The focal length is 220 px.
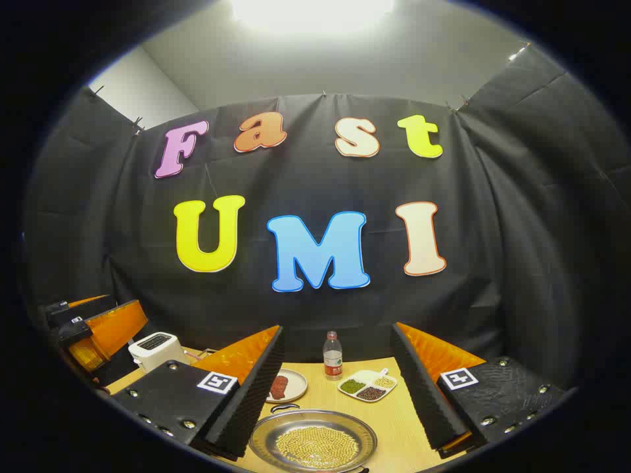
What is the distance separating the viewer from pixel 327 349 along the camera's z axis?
57.6 cm

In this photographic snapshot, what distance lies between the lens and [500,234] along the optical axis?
24.51 inches

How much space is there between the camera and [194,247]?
0.703 m

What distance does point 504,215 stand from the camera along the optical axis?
0.595 metres

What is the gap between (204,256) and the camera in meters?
0.700

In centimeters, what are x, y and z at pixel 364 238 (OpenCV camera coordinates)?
(16.8, 0.9, 70.8)

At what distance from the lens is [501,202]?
61.0cm

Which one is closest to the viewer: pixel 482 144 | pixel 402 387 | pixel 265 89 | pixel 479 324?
pixel 402 387

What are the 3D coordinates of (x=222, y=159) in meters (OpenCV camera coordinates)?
(-0.389, -0.360, 0.753)

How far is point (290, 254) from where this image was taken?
2.325ft

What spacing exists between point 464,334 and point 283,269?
0.787 meters

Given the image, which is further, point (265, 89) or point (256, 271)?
point (265, 89)

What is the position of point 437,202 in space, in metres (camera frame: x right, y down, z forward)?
(0.471, -0.157, 0.709)

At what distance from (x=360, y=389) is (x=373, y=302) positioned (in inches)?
13.88

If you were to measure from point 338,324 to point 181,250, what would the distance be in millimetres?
675

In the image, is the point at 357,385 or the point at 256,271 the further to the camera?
the point at 256,271

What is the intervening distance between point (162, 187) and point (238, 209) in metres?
0.426

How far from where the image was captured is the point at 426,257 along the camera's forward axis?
2.233 ft

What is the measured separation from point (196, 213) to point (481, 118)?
1423 mm

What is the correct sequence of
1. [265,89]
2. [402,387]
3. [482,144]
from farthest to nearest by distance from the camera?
[265,89]
[482,144]
[402,387]

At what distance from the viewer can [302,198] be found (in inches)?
28.70

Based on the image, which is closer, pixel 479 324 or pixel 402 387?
pixel 402 387

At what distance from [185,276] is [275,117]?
0.838 m
